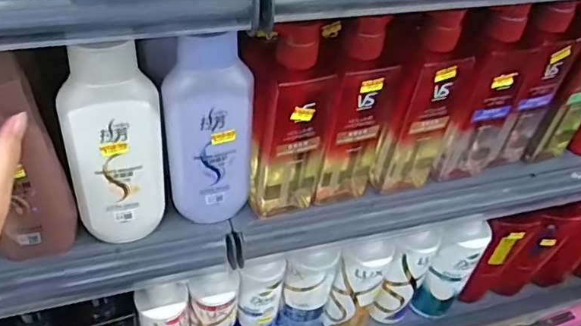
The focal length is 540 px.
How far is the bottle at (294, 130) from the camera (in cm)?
50.9
